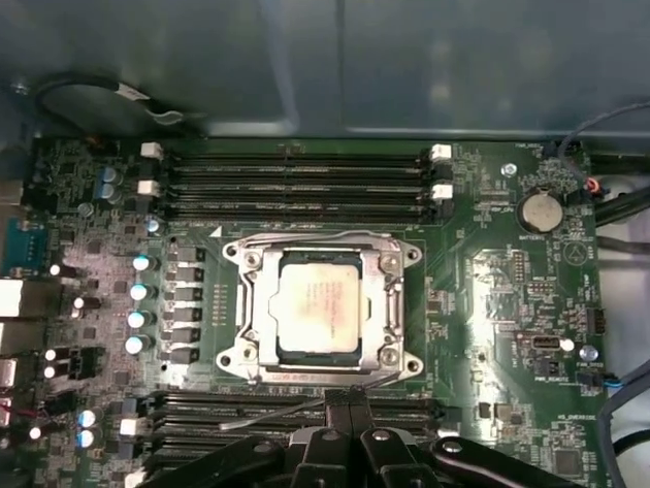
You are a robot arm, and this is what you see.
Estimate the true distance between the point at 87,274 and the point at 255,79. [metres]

0.135 meters.

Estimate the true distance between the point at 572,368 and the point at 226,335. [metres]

0.174 meters.

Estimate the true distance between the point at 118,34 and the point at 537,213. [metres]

0.202 meters.

